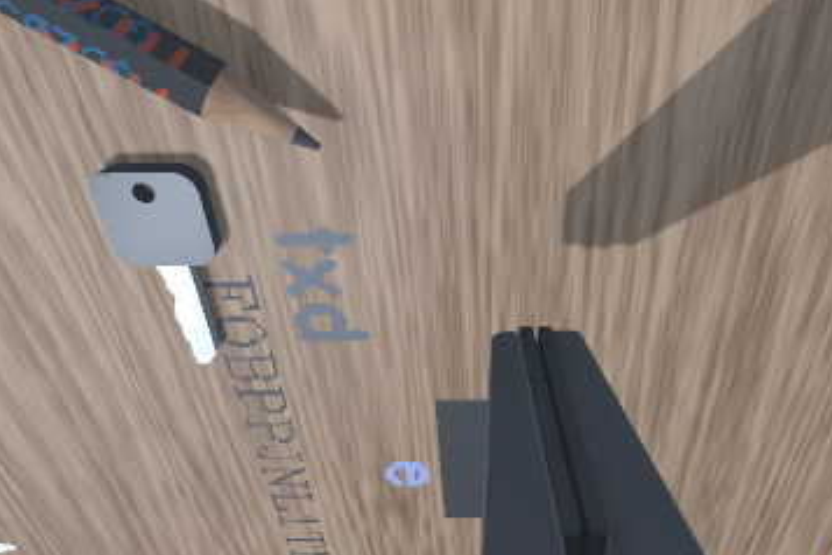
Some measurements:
Horizontally, the pencil at (50, 1) is offset from the gripper to the left.
The side of the gripper that the key at (164, 234) is on is the left.
The up/down move of the end effector in its own frame that lines it up with the pencil at (50, 1) is 51 mm up.
The range from the camera to the key at (164, 234) is 105 mm.
